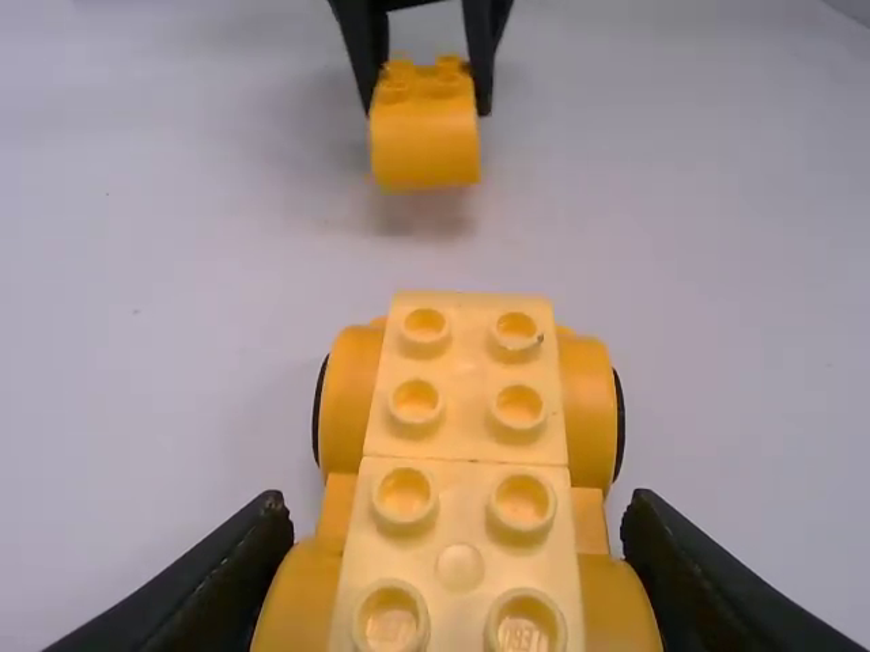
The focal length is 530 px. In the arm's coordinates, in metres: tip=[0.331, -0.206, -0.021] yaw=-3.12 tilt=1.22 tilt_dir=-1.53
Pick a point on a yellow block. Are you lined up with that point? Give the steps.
Yellow block: pixel (422, 112)
Where the gripper would land, going straight down: (449, 523)
Offset right in the image ≈ -0.006 m
Offset up in the image ≈ 0.115 m
Image right, in the arm's axes = (cos(yaw), sin(yaw)) = (cos(-3.12), sin(-3.12)) = (-1.000, -0.022)
Image up, in the arm's axes = (-sin(yaw), cos(yaw)) = (0.022, -1.000)
Move = offset right × image right + offset up × image up = -0.006 × (-1.000, -0.022) + 0.115 × (0.022, -1.000) = (0.009, -0.115) m
Goal = tip + move = (0.331, -0.206) + (0.009, -0.115) = (0.340, -0.321) m
Distance to move = √(0.009² + (-0.115)²) = 0.115 m
Lined up (within 0.02 m)? 0.115 ≥ 0.02, so no
